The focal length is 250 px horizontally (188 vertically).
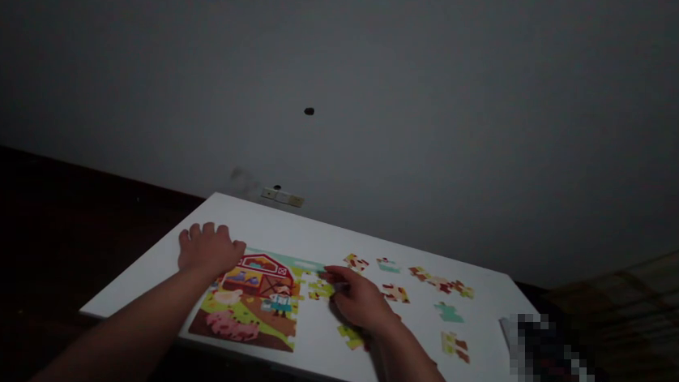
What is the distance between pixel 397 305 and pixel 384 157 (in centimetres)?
109.4

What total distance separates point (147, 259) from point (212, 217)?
0.613 feet

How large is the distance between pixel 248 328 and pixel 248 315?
1.01 inches

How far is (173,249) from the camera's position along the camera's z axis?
395mm

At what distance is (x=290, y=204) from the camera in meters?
1.46

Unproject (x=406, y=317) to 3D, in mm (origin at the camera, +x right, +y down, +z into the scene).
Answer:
(130, 322, 481)

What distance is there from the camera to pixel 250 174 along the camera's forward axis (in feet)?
4.23

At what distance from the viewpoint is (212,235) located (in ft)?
1.40

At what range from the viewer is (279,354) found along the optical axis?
0.31m

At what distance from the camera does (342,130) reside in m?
1.32

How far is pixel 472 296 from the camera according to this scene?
0.64 metres

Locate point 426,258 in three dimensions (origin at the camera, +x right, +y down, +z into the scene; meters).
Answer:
(0.235, 0.249, 0.731)

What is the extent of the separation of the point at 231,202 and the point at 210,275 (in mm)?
310

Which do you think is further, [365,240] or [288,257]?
[365,240]

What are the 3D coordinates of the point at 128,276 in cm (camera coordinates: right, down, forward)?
(-33.2, 17.6, 31.9)

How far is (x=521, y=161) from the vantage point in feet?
5.28

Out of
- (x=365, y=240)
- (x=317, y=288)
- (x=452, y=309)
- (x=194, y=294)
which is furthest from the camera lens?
(x=365, y=240)

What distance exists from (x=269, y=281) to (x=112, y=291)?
25.0cm

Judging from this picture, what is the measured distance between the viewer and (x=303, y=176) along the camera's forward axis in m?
1.38

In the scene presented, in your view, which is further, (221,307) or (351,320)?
(351,320)

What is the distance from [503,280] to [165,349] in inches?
33.17

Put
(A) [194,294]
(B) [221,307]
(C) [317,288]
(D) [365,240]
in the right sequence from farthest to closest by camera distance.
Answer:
(D) [365,240]
(C) [317,288]
(B) [221,307]
(A) [194,294]

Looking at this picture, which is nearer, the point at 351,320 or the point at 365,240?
the point at 351,320
